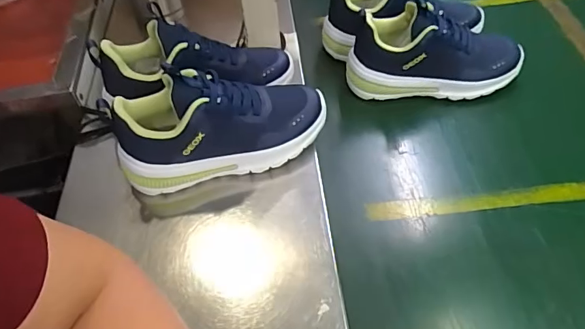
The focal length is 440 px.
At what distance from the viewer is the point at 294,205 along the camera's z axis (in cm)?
42.5

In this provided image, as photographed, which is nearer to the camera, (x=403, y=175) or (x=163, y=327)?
(x=163, y=327)

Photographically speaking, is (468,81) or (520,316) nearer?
(520,316)

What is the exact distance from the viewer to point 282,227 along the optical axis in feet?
1.355

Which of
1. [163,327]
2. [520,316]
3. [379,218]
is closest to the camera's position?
[163,327]

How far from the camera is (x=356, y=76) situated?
0.542 meters

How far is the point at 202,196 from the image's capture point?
0.459m

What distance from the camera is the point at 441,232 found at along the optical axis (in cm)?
43.8

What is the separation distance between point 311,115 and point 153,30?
0.181 meters

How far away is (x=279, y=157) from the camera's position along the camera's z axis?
441 millimetres

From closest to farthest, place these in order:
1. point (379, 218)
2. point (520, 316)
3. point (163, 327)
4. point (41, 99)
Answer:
1. point (163, 327)
2. point (520, 316)
3. point (379, 218)
4. point (41, 99)

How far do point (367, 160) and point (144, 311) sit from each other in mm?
295

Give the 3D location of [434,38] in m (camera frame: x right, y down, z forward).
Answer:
(0.159, -0.141, 0.494)

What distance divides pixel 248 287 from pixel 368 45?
0.309m

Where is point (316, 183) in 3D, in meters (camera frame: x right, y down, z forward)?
(0.024, 0.018, 0.437)

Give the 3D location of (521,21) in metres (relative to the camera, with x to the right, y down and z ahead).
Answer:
(0.341, -0.212, 0.655)

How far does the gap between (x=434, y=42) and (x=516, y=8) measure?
261 millimetres

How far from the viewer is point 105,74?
436 millimetres

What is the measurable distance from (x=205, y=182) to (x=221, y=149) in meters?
0.045

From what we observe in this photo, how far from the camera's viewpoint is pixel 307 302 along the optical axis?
36.6cm

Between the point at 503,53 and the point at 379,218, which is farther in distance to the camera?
the point at 503,53

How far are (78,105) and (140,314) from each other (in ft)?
1.026

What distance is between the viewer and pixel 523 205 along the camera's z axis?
17.73 inches
